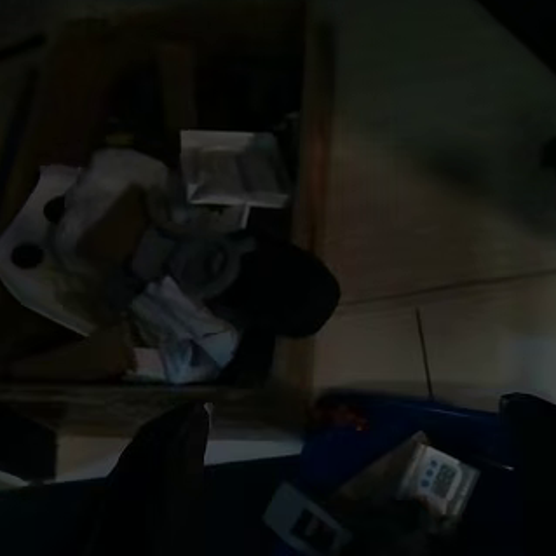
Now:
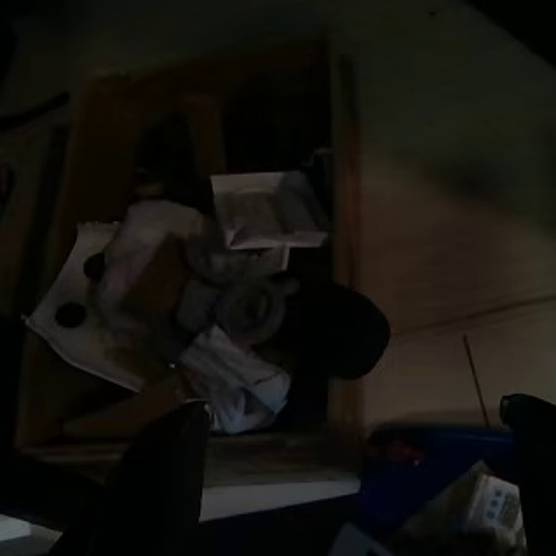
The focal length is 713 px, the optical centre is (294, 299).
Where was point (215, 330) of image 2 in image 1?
[167, 280]
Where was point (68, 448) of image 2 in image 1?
[13, 388]
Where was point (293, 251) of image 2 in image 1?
[253, 210]
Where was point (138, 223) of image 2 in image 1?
[102, 170]
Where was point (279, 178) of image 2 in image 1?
[249, 138]
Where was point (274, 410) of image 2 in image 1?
[220, 364]
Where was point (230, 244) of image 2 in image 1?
[191, 198]
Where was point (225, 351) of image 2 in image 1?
[176, 302]
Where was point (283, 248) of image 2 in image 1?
[243, 206]
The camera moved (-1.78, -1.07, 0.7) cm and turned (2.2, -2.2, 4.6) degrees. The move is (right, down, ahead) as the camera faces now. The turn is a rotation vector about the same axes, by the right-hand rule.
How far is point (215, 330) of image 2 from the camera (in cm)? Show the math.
In image 1: (167, 280)
Lens distortion: small
With the camera's turn undone = (167, 280) rotated by (-2.2, 2.2, -4.6) degrees = (195, 316)
Shift in x = 195 - 215 = -20 px
Pixels from centre = 195 - 294 = -99 px
Depth = (focal length × move right - pixels from centre × move ahead) / shift = (713 × (-1.78) - (-99) × 0.7) / (-20) = (-1269.14 - (-69.3)) / (-20) = -1199.84 / (-20) = 60.0 cm
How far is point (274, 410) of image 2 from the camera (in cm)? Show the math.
In image 1: (220, 364)
Lens distortion: small
With the camera's turn undone = (220, 364) rotated by (-2.2, 2.2, -4.6) degrees = (254, 396)
Shift in x = 254 - 274 = -20 px
Pixels from centre = 254 - 294 = -40 px
Depth = (focal length × move right - pixels from centre × move ahead) / shift = (713 × (-1.78) - (-40) × 0.7) / (-20) = (-1269.14 - (-28)) / (-20) = -1241.14 / (-20) = 62.1 cm
